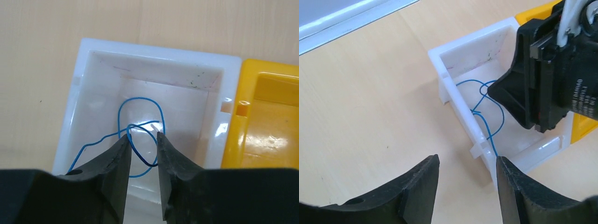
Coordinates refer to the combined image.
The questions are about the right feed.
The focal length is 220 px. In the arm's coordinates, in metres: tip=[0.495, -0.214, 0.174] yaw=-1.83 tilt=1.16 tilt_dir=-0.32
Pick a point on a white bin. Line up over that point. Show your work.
White bin: at (462, 47)
Where the gripper would land: (457, 176)
Offset right in the picture ≈ 0.002 m
Offset up in the picture ≈ 0.140 m
Picture right, in the arm's axes = (cos(yaw), sin(yaw)) = (cos(-1.83), sin(-1.83)) = (-0.256, -0.967)
Picture up, in the arm's axes = (-sin(yaw), cos(yaw)) = (0.967, -0.256)
Move = offset right * picture right + offset up * picture up = 0.002 * (-0.256, -0.967) + 0.140 * (0.967, -0.256) = (0.135, -0.038) m
Target = tip + move = (0.495, -0.214) + (0.135, -0.038) = (0.630, -0.252) m
Length of the move = sqrt(0.135^2 + (-0.038)^2) = 0.140 m
Already lined up (within 0.02 m)? 0.140 >= 0.02, so no
